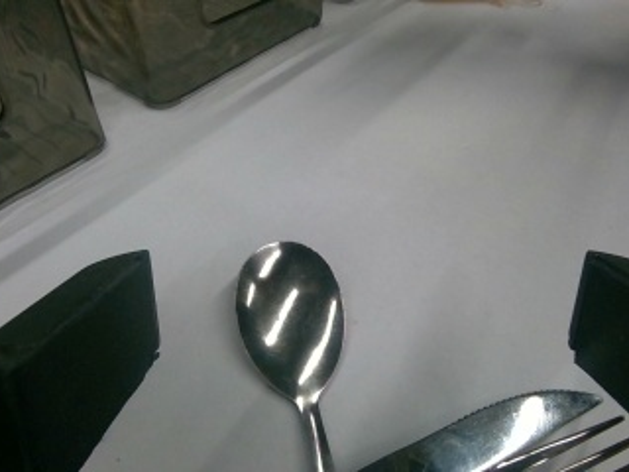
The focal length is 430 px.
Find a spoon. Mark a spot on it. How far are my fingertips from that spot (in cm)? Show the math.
Where the fingertips would meet: pixel (360, 264), depth: about 11.4 cm
Spoon: pixel (287, 303), depth: about 13.9 cm
Forward = object depth - fingertip depth = 13.9 - 11.4 = 2.5 cm
Right of the fingertips: about -2.2 cm
Down from the fingertips: about 1.5 cm
Distance = sqrt(forward^2 + right^2 + down^2) = sqrt(2.5^2 + (-2.2)^2 + 1.5^2) = 3.7 cm
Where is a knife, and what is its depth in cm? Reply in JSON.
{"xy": [500, 429], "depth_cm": 12.7}
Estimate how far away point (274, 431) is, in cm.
12.3
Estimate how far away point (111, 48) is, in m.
0.204
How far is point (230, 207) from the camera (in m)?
0.179
